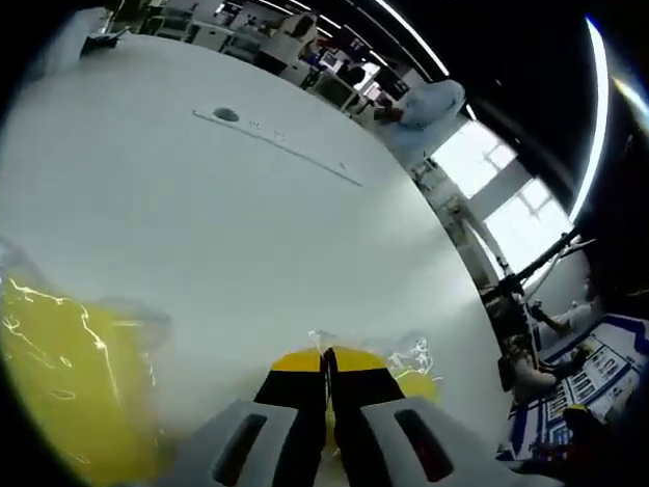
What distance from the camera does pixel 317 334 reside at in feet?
0.459

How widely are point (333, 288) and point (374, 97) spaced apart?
3651mm

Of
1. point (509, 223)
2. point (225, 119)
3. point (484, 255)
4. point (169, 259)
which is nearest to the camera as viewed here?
point (169, 259)

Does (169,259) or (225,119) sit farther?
(225,119)

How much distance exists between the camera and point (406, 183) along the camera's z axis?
680mm

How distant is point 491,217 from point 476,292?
4386 millimetres

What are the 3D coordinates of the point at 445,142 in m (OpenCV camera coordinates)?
(3.056, -2.557, 4.513)

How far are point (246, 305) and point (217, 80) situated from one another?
44.2cm

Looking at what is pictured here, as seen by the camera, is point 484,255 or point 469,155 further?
point 469,155

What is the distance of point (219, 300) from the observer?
0.117 metres

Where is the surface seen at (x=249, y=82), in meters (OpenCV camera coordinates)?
(-0.183, -0.391, 0.406)

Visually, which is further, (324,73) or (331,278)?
(324,73)

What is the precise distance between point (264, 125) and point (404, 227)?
0.300 m

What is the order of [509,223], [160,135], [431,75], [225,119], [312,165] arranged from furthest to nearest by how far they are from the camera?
1. [431,75]
2. [509,223]
3. [312,165]
4. [225,119]
5. [160,135]

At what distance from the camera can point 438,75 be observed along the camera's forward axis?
12.201 ft

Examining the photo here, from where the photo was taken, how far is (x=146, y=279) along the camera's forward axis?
0.092 metres

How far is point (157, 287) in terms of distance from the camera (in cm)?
9.5

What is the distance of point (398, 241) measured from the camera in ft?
1.081

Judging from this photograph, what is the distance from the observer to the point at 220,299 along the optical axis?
0.117m

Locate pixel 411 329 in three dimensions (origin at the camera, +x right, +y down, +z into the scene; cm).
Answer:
(9.6, 9.5, 21.6)

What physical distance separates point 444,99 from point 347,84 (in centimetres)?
133.1

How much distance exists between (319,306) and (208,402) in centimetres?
10.6

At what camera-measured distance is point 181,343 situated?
8.7 centimetres
